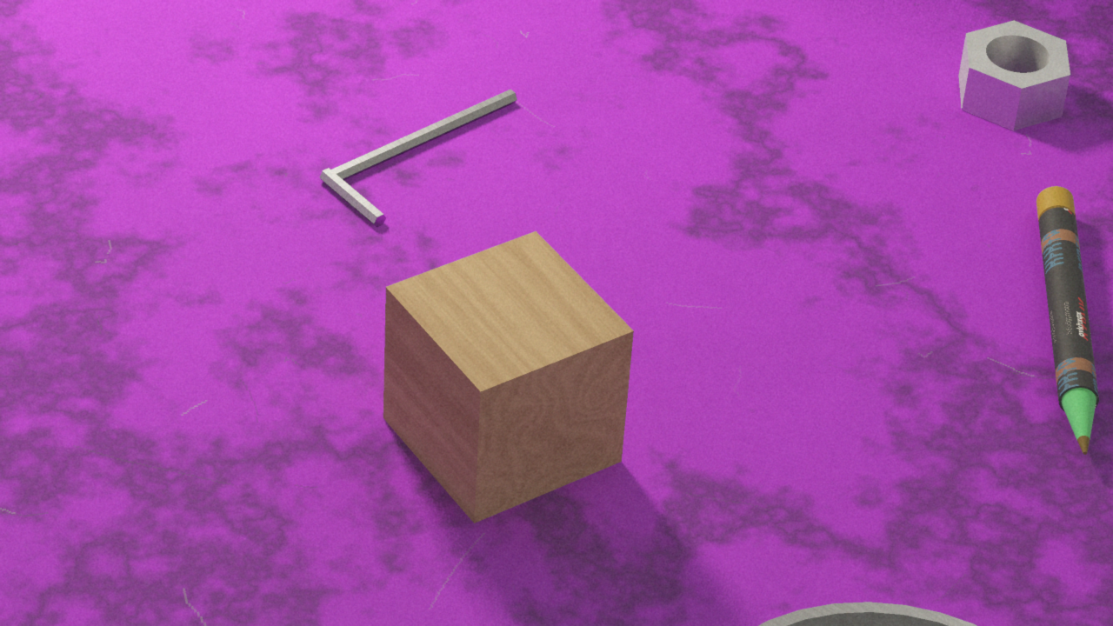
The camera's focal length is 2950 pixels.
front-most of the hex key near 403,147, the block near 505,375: The block.
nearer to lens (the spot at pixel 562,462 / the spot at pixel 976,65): The spot at pixel 562,462.
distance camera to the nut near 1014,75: 0.931 metres.
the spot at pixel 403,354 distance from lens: 0.795 metres.
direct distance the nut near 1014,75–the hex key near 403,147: 0.194 metres.
